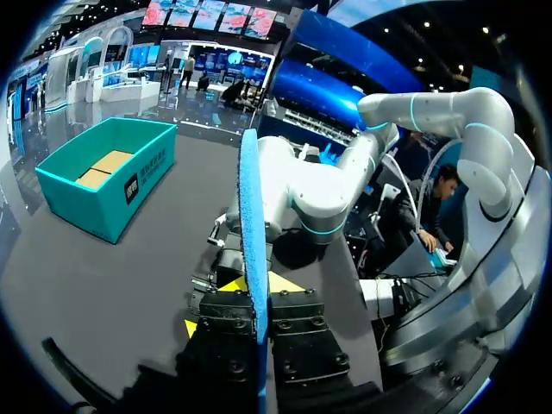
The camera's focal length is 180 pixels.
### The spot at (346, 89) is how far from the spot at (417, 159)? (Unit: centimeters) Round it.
368 centimeters.

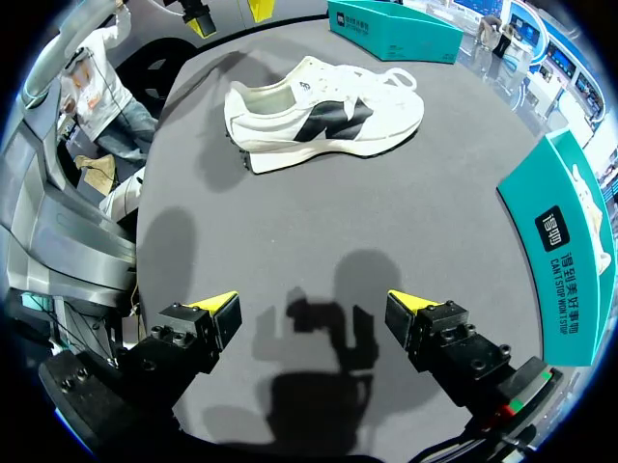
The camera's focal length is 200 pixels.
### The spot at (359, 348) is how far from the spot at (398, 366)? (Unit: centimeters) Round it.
5 centimeters.

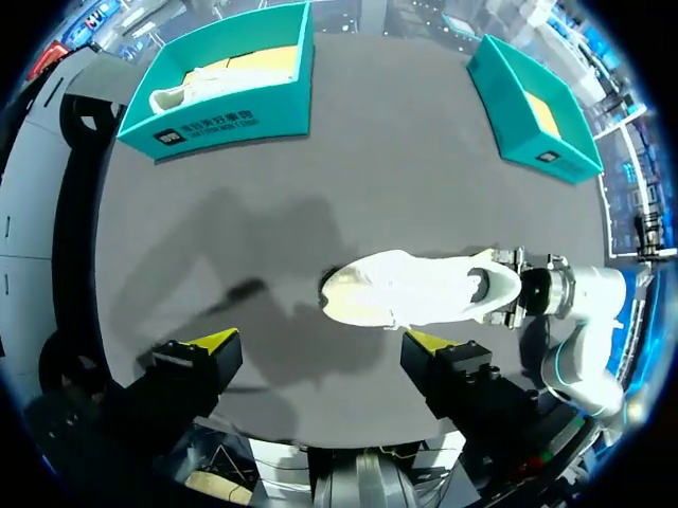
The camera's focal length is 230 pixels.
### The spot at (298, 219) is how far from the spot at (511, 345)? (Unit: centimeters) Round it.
50 centimeters.

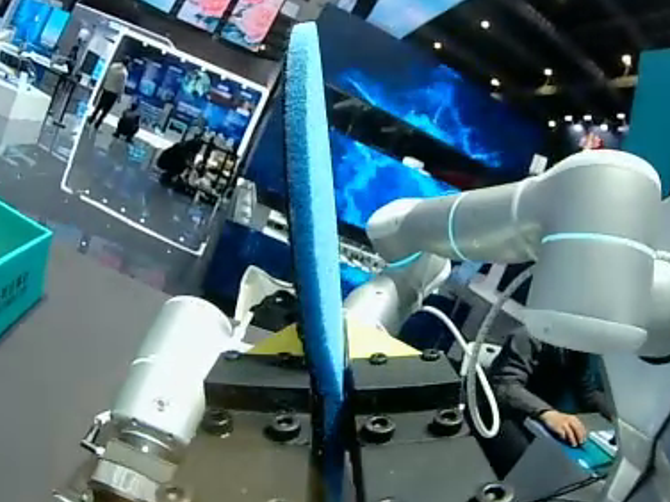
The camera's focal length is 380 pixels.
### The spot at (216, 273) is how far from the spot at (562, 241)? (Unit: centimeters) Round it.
229 centimeters.

